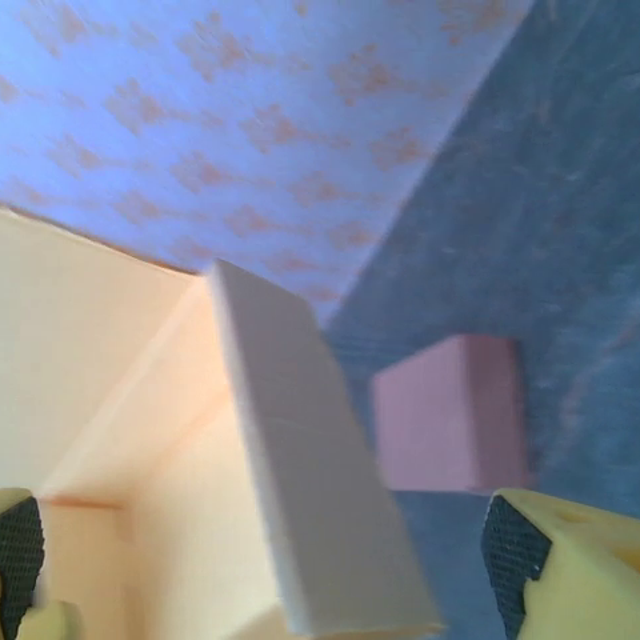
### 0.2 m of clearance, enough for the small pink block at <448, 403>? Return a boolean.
true

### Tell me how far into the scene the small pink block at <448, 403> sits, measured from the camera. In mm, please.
~359 mm

